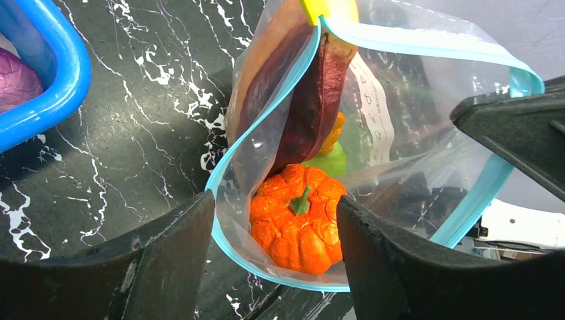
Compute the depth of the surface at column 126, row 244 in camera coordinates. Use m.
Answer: 0.080 metres
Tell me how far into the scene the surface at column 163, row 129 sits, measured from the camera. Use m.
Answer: 0.330 metres
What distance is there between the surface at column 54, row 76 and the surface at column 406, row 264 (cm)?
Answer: 24.2 centimetres
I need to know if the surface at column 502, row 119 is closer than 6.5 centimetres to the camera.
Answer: No
